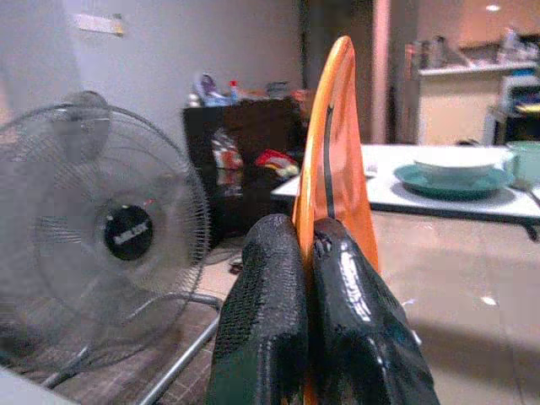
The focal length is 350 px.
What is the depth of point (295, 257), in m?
0.071
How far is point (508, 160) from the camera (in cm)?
73.7
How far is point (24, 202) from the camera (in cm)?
50.2
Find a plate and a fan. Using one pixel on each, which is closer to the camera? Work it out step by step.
Plate: at (413, 179), depth ≈ 73.0 cm
Fan: at (104, 219), depth ≈ 58.1 cm
Compare the depths: 58.1 < 73.0
Answer: fan
